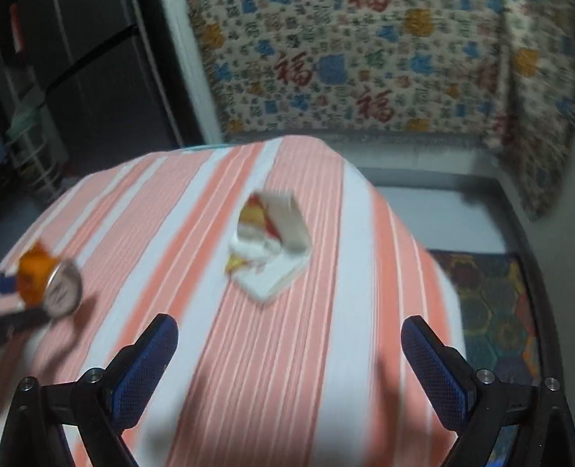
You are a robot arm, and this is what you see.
Report the depth value at the point at column 406, row 88. 66.6 centimeters.
Tell me the distance from the viewpoint to the point at column 144, row 437. 11.8 centimeters.
please estimate depth for the point at column 353, row 332 15.3 centimeters.
How far is the point at column 483, row 255 located from the point at column 473, row 185? 30.6 centimeters.
I'm trying to figure out if the point at column 473, row 185 or the point at column 363, row 463 is closer to the camera. Which? The point at column 363, row 463.
